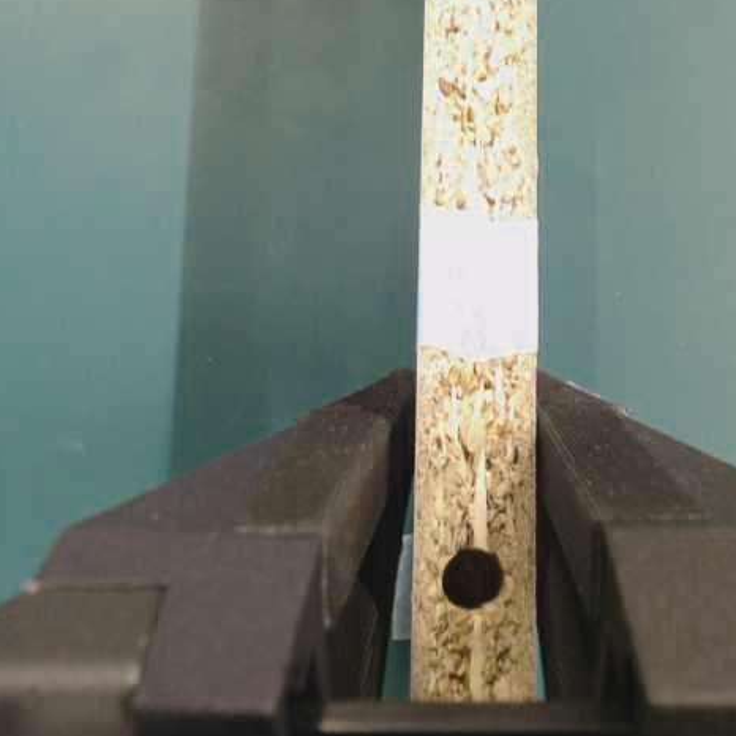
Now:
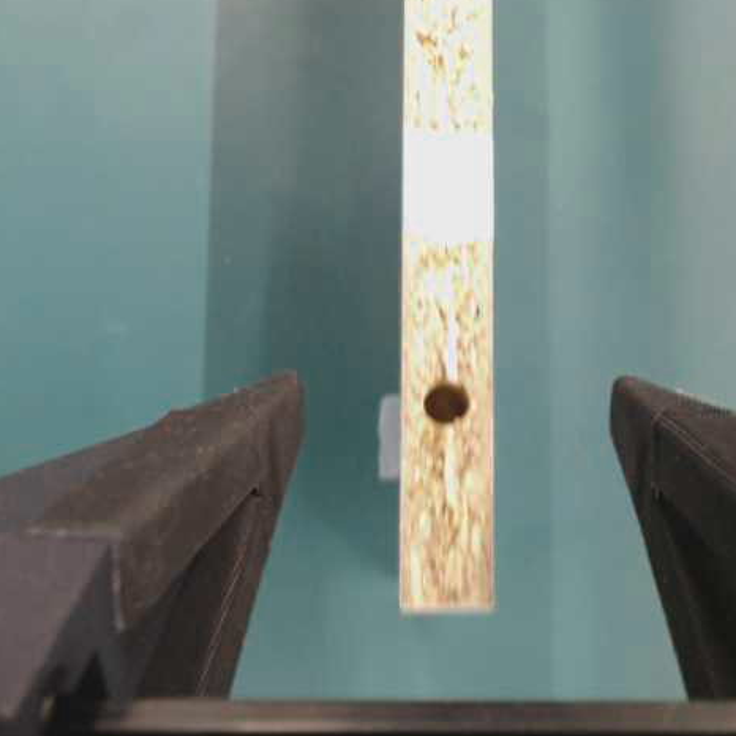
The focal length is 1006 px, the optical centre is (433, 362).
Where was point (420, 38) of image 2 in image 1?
[444, 87]
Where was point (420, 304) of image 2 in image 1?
[440, 442]
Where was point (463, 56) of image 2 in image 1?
[499, 109]
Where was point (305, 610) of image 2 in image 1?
out of view
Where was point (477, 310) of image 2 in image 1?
[516, 452]
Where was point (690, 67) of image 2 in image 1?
out of view
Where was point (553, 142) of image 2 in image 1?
[604, 212]
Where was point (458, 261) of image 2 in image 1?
[491, 384]
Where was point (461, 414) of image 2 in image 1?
[493, 597]
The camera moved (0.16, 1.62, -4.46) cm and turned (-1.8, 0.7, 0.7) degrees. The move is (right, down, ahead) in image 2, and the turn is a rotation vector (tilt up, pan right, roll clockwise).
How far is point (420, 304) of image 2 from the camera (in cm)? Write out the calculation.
Same point in image 1: (440, 442)
Lens distortion: small
With the camera's turn undone = (440, 442) rotated by (1.8, -0.7, -0.7) degrees = (428, 410)
Disparity in y = 410 − 304 = 106 px
Pixels from centre = 410 − 362 = 48 px
Depth = (focal length × move down − pixels from centre × move ahead) ÷ disparity = (1006 × 1.62 − 48 × (-4.46)) ÷ 106 = (1629.72 − (-214.08)) ÷ 106 = 1843.8 ÷ 106 = 17.4 cm
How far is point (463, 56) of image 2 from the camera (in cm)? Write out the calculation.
Same point in image 1: (499, 109)
Lens distortion: small
With the camera's turn undone = (499, 109) rotated by (1.8, -0.7, -0.7) degrees = (484, 75)
Disparity in x = 484 − 463 = 21 px
Pixels from centre = 484 − 433 = 51 px
Depth = (focal length × move right − pixels from centre × move ahead) ÷ disparity = (1006 × 0.16 − 51 × (-4.46)) ÷ 21 = (160.96 − (-227.46)) ÷ 21 = 388.42 ÷ 21 = 18.5 cm
